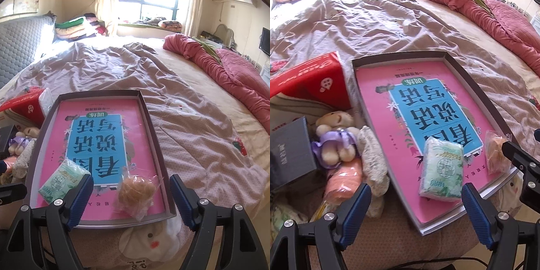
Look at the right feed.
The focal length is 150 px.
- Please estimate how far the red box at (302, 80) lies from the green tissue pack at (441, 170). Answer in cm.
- About 22.1 cm, straight-line.
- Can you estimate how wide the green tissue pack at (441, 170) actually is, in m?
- I'd estimate 0.053 m.
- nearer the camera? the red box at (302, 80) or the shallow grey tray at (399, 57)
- It looks like the red box is nearer.
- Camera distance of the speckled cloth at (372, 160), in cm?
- About 14.9 cm.
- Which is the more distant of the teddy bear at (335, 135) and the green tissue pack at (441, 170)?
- Looks like the green tissue pack.
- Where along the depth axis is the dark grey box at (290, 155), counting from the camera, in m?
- Depth: 0.128 m.
